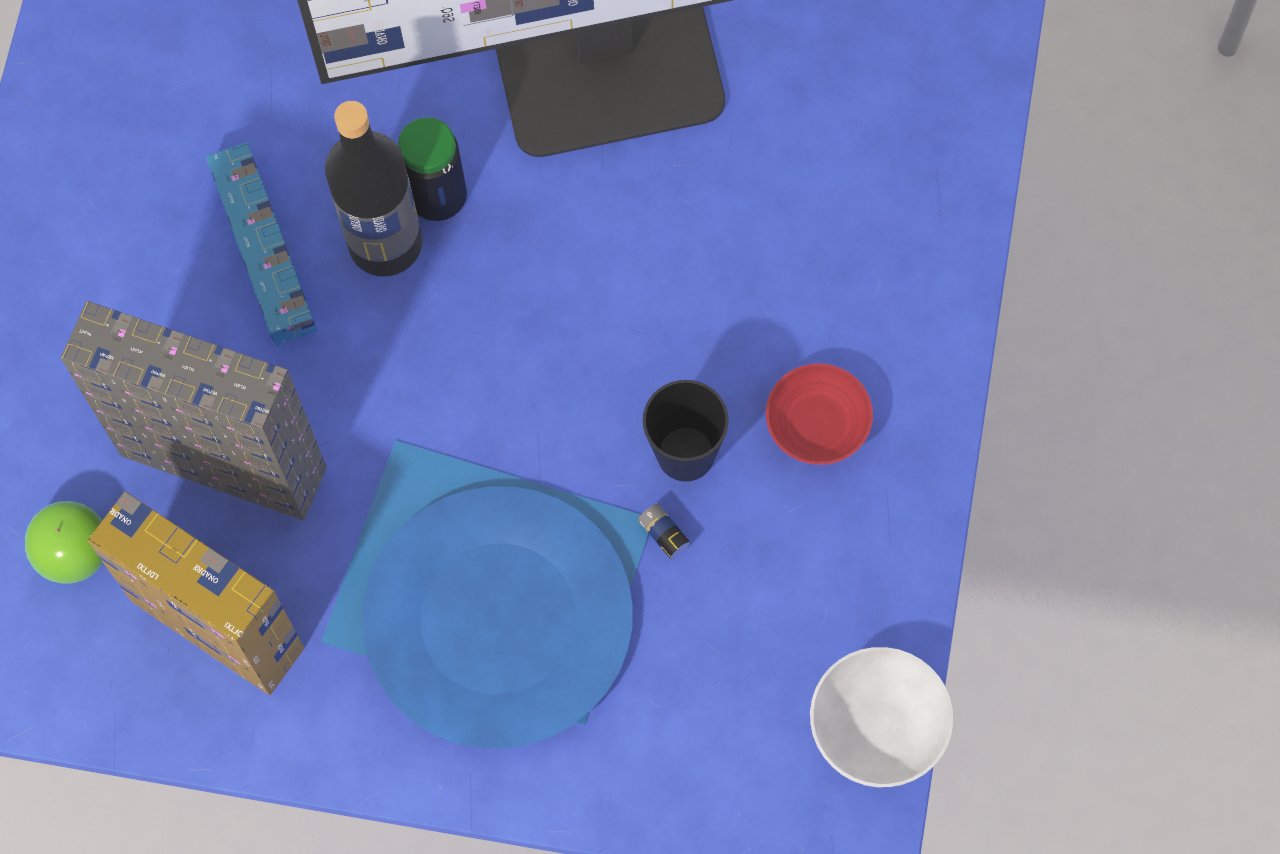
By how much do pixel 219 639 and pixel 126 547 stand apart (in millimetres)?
121

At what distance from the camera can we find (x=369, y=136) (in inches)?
103.43

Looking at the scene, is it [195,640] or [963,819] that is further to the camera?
[963,819]

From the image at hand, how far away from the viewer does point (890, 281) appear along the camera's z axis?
285.8 cm

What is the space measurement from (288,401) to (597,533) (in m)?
0.357

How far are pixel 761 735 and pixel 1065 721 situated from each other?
966 millimetres

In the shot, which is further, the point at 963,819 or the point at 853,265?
the point at 963,819

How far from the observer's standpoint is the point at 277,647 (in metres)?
2.660

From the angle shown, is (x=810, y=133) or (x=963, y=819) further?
(x=963, y=819)

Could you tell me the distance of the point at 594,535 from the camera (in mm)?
2761

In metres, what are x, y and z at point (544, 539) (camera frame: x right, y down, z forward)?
(-0.093, 0.110, 2.766)

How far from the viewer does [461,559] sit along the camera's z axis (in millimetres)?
2766

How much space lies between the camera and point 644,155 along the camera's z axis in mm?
2908

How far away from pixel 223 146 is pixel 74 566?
0.481 metres

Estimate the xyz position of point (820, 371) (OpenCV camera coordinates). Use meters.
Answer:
(0.178, -0.055, 2.805)

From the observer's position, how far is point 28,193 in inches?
114.45

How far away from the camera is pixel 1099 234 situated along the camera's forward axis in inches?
149.17
